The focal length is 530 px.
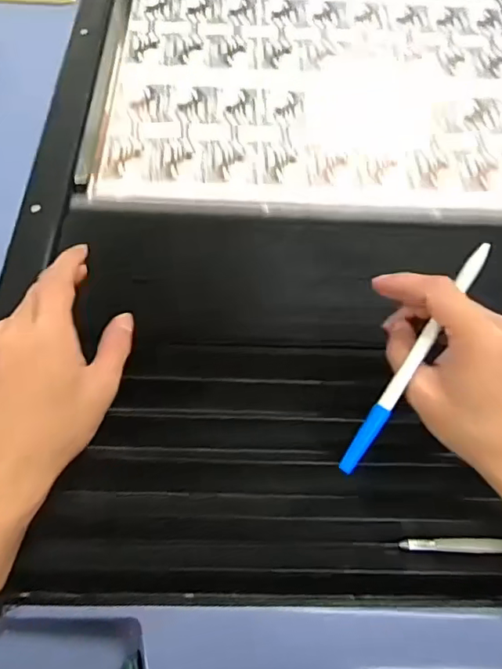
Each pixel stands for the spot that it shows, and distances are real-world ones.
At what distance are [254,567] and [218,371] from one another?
17.7 centimetres

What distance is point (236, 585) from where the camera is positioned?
411 mm

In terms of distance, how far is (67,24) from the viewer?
0.641 m

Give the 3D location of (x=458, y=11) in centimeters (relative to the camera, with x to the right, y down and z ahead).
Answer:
(27.6, -43.0, 69.2)

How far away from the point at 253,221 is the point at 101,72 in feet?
0.896

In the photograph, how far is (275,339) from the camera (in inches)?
20.29

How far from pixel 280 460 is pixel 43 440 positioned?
189 mm

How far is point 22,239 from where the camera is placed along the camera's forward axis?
0.485 metres

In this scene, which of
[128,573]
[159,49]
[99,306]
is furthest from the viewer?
[159,49]

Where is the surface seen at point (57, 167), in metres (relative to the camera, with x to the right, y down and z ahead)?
(-0.193, -0.167, 0.525)

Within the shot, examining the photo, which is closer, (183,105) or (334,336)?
(334,336)

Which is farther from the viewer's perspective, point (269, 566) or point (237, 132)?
point (237, 132)

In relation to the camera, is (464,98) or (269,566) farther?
(464,98)

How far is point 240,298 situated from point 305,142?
0.620ft

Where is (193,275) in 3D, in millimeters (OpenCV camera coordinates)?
(-56, -57, 509)

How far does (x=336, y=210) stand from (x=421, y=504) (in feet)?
0.901

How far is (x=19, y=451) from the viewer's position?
1.024 feet

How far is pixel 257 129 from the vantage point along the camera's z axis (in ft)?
1.852

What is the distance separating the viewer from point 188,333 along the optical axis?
510 mm

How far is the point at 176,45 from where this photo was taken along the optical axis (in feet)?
2.054

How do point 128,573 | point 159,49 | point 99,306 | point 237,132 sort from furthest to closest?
point 159,49, point 237,132, point 99,306, point 128,573

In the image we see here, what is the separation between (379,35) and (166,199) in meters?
0.373

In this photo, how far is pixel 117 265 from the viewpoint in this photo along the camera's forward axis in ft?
1.611
